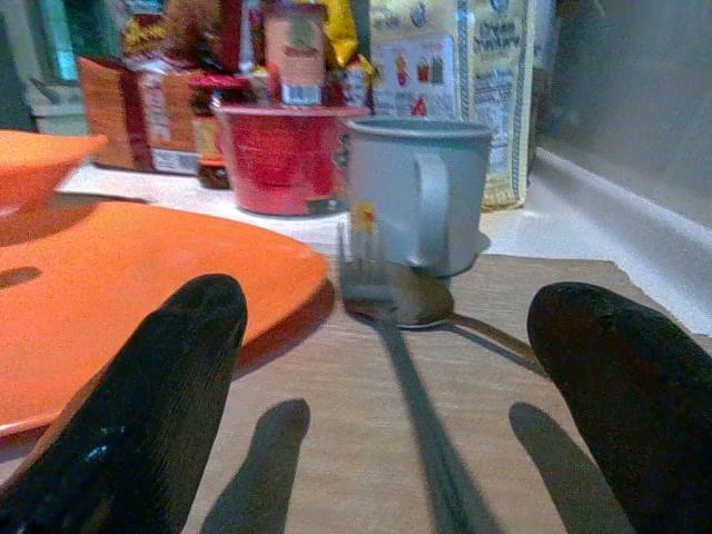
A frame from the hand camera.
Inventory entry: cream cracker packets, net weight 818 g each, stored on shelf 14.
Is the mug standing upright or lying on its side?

The mug is standing upright.

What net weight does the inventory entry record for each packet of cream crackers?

The recorded net weight of each packet is 818 g.

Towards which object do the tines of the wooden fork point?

The fork is metal, not wooden; it points towards the mug.

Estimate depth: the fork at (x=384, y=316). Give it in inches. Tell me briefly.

Roughly 7.6 inches from the viewpoint.

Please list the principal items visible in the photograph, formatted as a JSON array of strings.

["plate", "bowl", "fork", "spoon", "mug", "red tub", "jar with a red lid", "food packages", "gripper fingers"]

